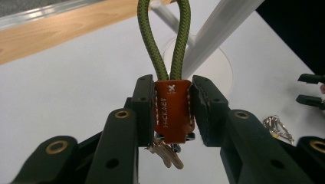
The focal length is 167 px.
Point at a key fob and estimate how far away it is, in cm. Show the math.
Pixel: (173, 111)
Endpoints: (172, 80), (175, 143)
Apparent span = sqrt((175 - 172)**2 + (143 - 80)**2) = 63 px
Actual span ~ 3.8 cm
Distance from the camera = focal length * actual span / apparent span = 167 * 3.8 / 63 = 10.1 cm
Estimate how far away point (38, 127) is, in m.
0.24
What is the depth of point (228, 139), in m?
0.07
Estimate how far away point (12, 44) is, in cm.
29.7
